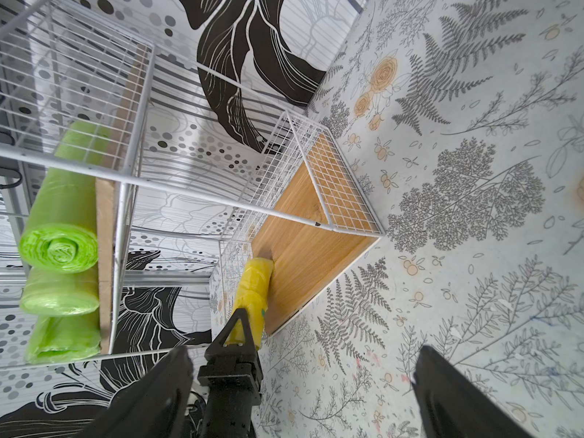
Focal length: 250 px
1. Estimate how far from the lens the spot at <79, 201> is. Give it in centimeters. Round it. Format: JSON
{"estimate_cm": 20}
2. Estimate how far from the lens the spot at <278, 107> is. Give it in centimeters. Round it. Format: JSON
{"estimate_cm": 48}
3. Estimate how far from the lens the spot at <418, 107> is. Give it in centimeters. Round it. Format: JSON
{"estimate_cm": 26}
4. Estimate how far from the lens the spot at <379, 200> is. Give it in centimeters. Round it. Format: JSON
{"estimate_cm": 28}
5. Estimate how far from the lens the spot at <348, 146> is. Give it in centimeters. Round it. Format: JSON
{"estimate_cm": 34}
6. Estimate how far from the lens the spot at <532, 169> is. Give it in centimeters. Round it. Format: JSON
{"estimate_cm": 17}
